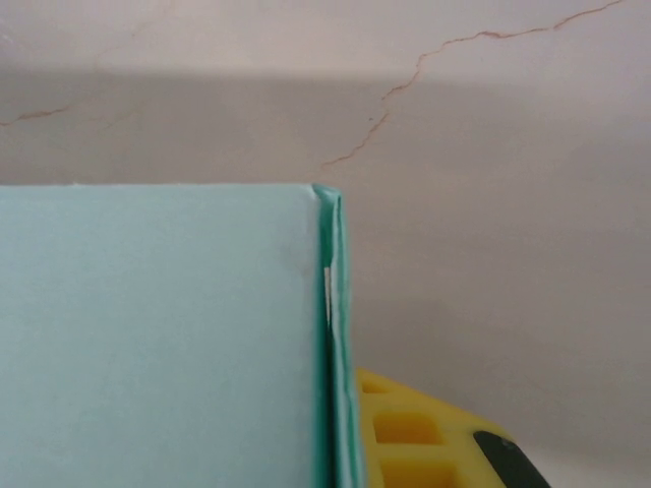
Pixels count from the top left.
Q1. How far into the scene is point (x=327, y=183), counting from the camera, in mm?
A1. 151

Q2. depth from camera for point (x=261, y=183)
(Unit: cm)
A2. 15.7

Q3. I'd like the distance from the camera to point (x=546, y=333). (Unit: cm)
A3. 12.6

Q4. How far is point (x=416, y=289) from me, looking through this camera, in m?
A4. 0.137

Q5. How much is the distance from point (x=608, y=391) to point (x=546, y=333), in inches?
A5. 0.9

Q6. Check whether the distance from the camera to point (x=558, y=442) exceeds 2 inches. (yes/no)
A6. Yes

